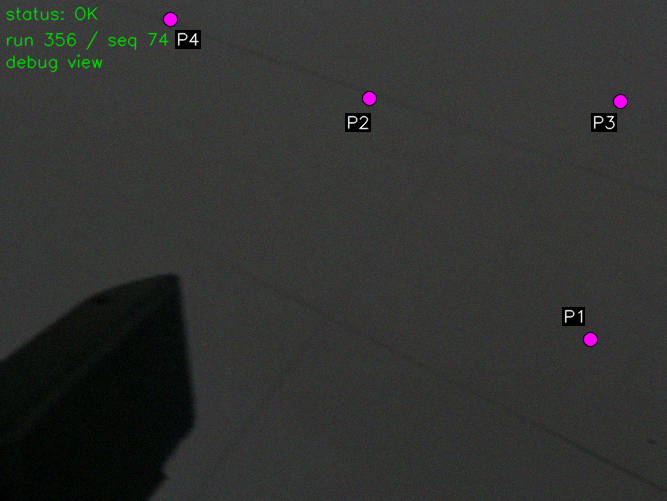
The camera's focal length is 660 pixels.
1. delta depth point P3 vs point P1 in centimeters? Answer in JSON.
{"result_cm": 4.8}
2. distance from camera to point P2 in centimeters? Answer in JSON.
{"result_cm": 26.9}
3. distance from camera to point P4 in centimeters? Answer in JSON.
{"result_cm": 32.8}
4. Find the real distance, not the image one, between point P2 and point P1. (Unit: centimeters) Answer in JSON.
{"result_cm": 13.4}
